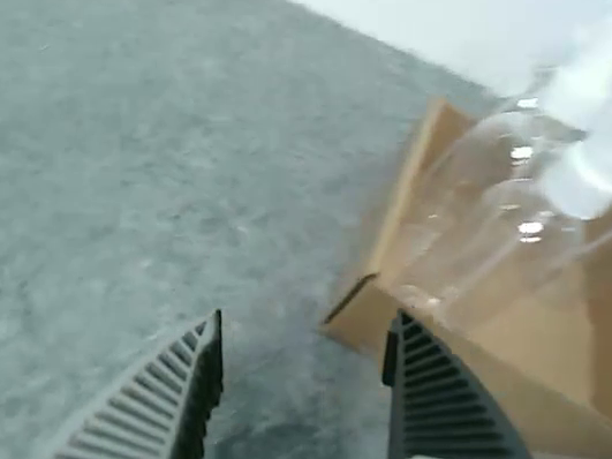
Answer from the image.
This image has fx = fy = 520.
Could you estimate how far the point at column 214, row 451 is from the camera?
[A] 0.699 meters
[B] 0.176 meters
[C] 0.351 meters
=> B
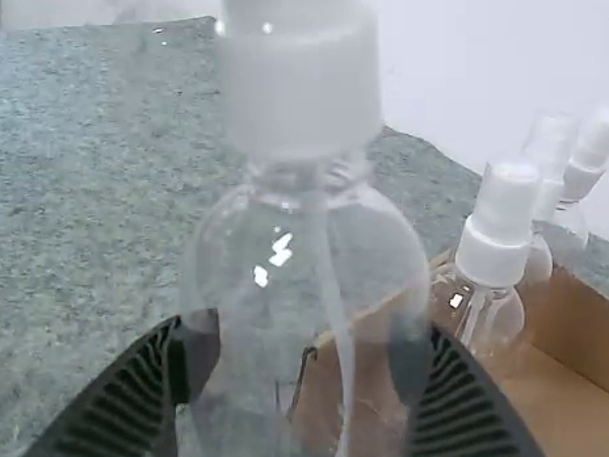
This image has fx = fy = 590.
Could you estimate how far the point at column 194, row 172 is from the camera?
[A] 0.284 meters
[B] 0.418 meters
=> B
